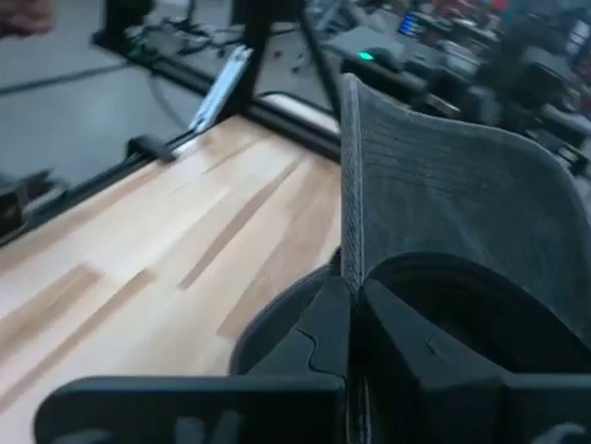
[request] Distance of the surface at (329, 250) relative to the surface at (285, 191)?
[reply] 11.5 centimetres
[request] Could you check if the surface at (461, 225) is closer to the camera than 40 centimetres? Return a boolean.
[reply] true
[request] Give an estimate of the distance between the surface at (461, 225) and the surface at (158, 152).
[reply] 40.8 centimetres
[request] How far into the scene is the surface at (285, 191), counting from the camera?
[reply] 54.0 centimetres
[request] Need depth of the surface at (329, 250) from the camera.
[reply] 47.1 centimetres
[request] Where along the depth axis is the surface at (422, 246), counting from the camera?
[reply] 17.3 centimetres
